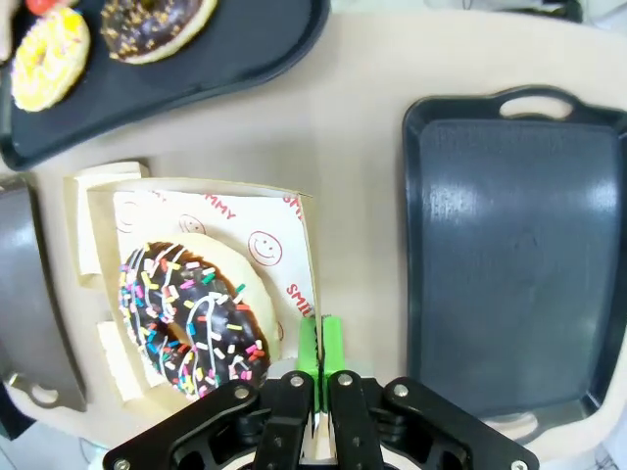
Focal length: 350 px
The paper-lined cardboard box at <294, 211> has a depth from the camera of 5.7 inches.
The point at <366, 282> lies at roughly 14.3 inches from the camera.
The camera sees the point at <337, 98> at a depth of 12.8 inches.
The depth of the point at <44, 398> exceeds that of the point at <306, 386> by 15.2 inches.
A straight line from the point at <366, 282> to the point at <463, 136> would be 7.0 inches long.
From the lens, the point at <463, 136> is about 12.3 inches away.
